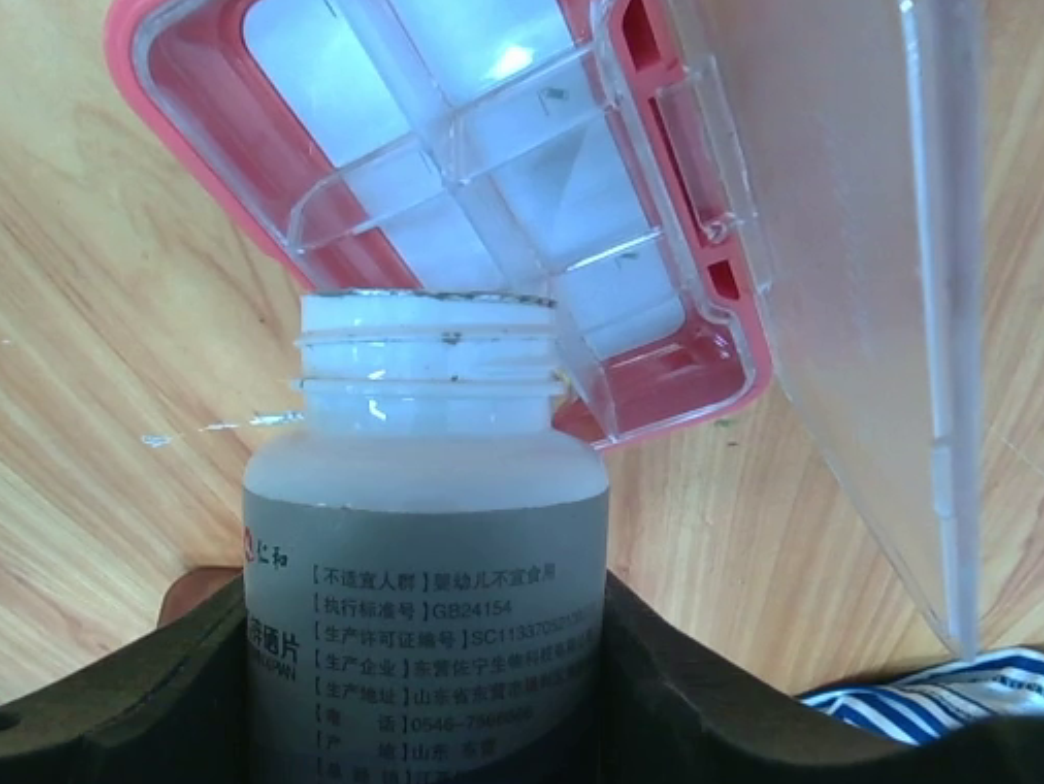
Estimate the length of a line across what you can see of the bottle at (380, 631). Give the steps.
Real size ≈ 4.5 cm
Edges: (248, 631), (599, 631)
Size in the image = 599 − 248 = 351 px
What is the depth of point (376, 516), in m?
0.09
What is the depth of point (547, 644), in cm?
9.6
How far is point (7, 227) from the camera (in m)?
0.14
